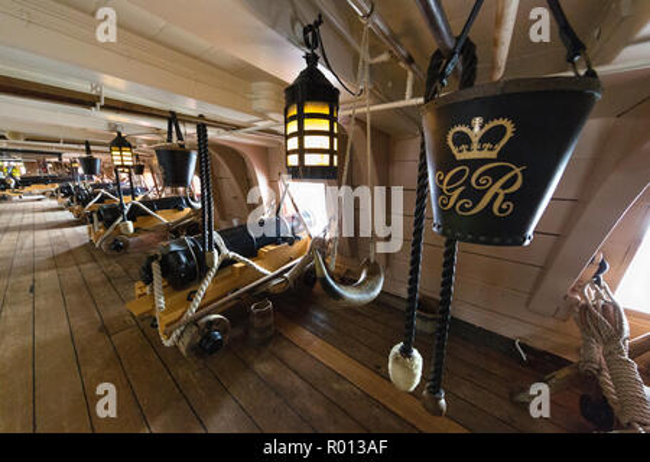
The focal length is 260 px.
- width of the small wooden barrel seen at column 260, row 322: 13.8 centimeters
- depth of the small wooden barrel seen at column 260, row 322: 144.2 centimeters
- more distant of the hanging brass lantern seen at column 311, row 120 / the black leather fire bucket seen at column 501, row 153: the hanging brass lantern
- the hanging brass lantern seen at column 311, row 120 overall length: 42.7 centimeters
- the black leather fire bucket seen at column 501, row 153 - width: 29.9 centimeters
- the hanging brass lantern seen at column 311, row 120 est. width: 14.6 centimeters
